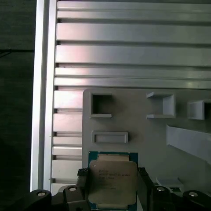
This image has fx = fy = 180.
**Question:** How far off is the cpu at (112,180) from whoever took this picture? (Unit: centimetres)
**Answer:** Around 15.2 centimetres.

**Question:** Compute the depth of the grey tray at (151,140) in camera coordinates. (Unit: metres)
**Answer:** I'd estimate 0.292 metres.

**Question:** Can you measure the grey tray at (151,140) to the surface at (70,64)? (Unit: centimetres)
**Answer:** Best guess: 19.0 centimetres.

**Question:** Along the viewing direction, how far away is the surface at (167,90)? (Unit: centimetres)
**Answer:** It's about 30.0 centimetres away.

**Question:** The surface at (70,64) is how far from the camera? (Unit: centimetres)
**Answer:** 30.5 centimetres from the camera.

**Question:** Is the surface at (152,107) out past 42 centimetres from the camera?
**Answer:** No

